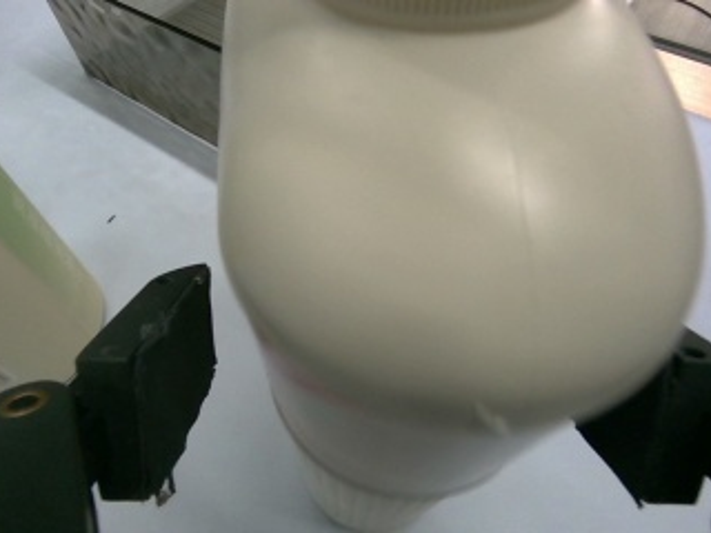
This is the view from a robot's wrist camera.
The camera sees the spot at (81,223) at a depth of 0.26 m.
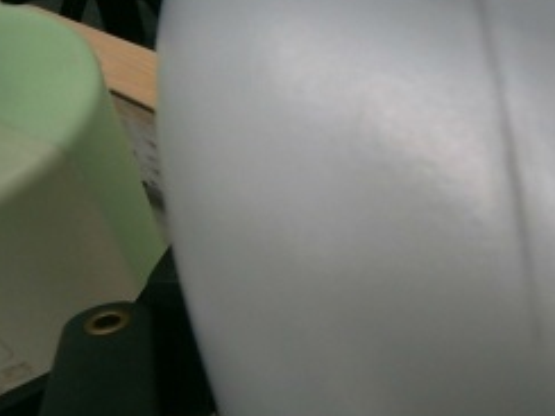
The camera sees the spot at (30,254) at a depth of 0.10 m.
